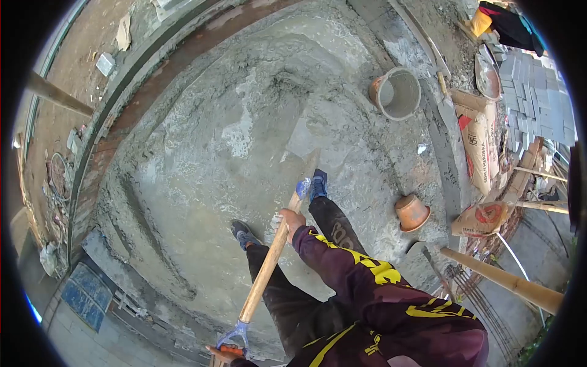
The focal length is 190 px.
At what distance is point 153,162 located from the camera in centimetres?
86.0

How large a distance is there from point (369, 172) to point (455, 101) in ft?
2.463

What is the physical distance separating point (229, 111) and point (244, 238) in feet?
2.206

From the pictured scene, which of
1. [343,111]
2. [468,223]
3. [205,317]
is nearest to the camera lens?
[343,111]

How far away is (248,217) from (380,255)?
1.043m

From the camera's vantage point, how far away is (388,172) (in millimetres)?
1045

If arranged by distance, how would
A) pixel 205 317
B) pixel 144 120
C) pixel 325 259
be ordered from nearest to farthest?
1. pixel 325 259
2. pixel 144 120
3. pixel 205 317

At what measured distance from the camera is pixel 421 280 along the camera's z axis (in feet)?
5.397

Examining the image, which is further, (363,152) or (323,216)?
(363,152)

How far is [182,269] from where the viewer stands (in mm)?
1160

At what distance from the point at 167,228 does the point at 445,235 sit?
2.191m

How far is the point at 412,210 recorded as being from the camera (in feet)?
3.208

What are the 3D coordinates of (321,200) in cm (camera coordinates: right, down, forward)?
(12.1, 5.7, 88.9)

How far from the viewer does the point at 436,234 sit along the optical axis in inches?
51.06

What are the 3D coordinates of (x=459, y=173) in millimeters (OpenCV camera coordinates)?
(1024, -96, 838)

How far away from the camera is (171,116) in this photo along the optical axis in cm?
76.4

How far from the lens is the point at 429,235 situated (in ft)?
4.359

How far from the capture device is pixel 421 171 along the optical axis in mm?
1017

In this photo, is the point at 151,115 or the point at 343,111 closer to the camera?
the point at 343,111

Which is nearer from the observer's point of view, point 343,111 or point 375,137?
point 343,111

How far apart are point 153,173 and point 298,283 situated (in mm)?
1343

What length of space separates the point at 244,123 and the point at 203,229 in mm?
701

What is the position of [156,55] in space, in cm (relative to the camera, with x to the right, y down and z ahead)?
(-48.8, -46.3, 39.0)
